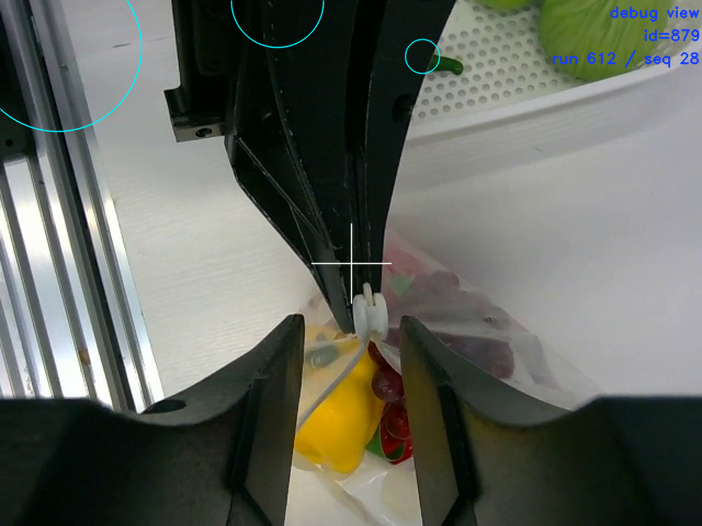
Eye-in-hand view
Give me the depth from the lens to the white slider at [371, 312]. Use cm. 15.1 centimetres
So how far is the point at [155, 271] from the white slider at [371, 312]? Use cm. 29.8 centimetres
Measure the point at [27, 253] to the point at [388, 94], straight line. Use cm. 39.9 centimetres
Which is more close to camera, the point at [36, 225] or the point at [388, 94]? The point at [388, 94]
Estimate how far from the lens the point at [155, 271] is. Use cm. 38.4 centimetres
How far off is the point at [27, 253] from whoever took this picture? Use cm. 37.8 centimetres
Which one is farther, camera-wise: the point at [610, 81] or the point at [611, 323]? The point at [611, 323]
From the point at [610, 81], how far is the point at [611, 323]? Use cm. 21.9 centimetres
